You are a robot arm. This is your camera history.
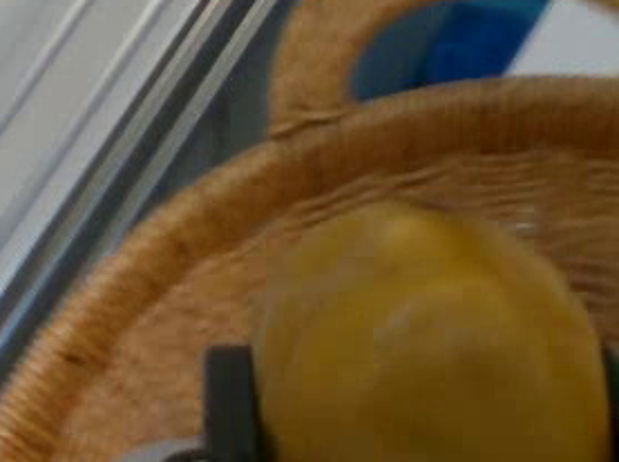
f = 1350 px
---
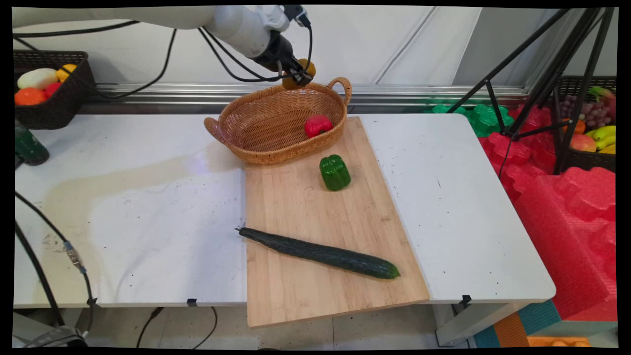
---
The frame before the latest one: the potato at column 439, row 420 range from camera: 5.8 inches
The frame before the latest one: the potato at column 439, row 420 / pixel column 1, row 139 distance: 15.1 inches
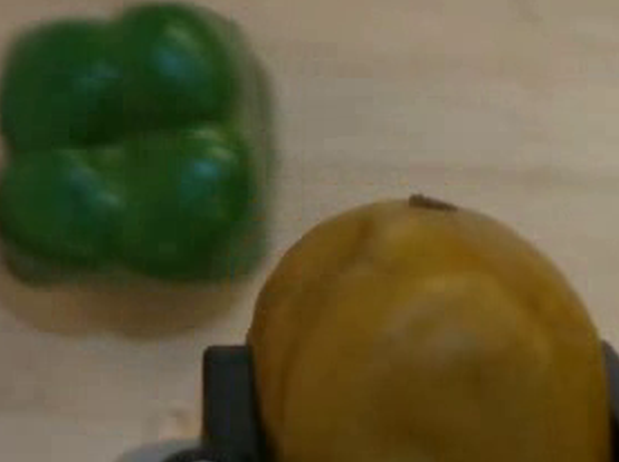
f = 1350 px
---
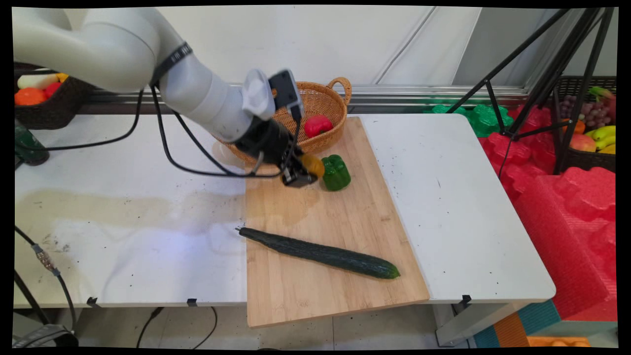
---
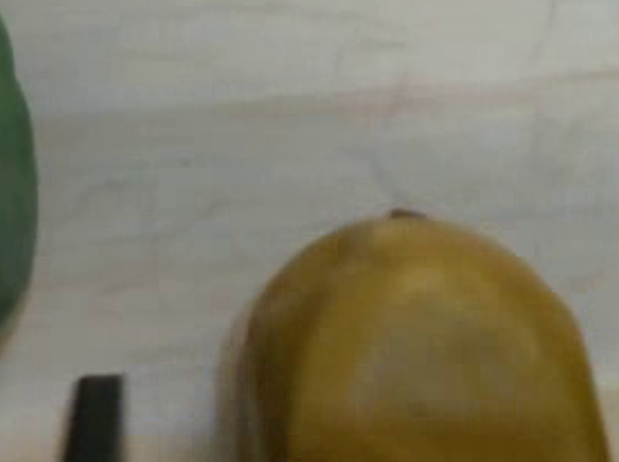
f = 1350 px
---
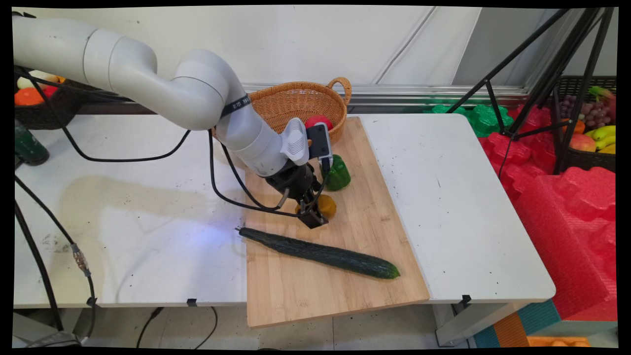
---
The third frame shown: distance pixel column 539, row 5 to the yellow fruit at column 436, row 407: 9.5 inches
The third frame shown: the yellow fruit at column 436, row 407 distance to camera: 5.8 inches
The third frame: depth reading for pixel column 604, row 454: 6.1 inches
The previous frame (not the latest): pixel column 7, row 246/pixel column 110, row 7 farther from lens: pixel column 110, row 7
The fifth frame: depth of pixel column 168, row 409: 9.6 inches
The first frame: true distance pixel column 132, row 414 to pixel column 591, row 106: 5.6 inches
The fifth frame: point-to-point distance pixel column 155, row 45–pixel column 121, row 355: 2.3 inches
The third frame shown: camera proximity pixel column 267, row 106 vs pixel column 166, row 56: pixel column 166, row 56
